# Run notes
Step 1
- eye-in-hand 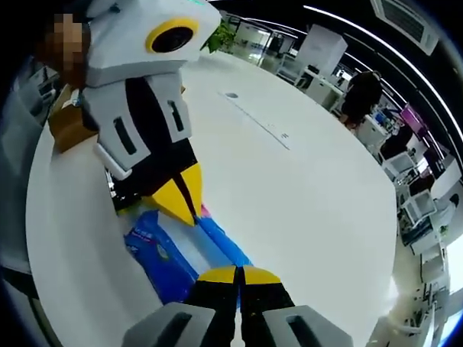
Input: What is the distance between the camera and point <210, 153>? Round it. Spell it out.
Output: Twenty-eight centimetres
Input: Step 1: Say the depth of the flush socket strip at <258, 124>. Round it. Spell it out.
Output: Thirty-nine centimetres
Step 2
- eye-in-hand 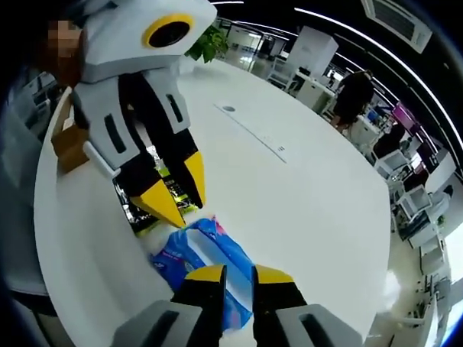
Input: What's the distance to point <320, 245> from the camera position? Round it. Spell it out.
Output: Twenty-five centimetres
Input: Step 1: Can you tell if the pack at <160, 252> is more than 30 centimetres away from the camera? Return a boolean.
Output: False
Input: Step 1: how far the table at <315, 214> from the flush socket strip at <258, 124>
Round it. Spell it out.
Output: Twenty-five centimetres
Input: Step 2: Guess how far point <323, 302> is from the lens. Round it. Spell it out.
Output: Seventeen centimetres
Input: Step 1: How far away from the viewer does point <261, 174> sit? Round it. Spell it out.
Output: Twenty-eight centimetres
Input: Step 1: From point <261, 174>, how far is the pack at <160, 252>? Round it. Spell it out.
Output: Twenty-one centimetres
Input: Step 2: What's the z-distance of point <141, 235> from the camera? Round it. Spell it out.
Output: Nineteen centimetres
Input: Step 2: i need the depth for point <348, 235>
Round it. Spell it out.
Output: Twenty-eight centimetres
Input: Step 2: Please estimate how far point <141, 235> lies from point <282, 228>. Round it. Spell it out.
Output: Twenty-two centimetres
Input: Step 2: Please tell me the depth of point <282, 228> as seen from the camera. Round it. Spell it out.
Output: Twenty-six centimetres
